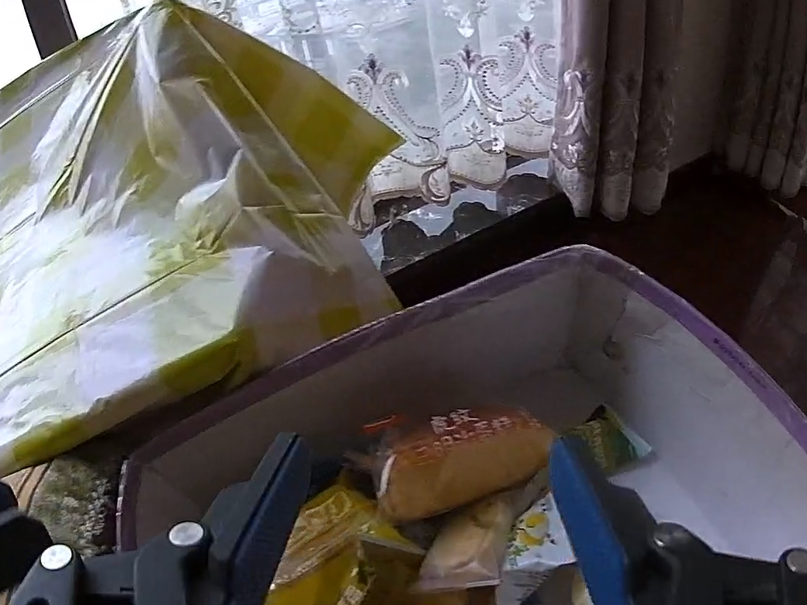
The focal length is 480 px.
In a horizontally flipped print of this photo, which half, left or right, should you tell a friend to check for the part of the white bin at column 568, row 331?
left
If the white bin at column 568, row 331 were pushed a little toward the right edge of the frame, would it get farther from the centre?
yes
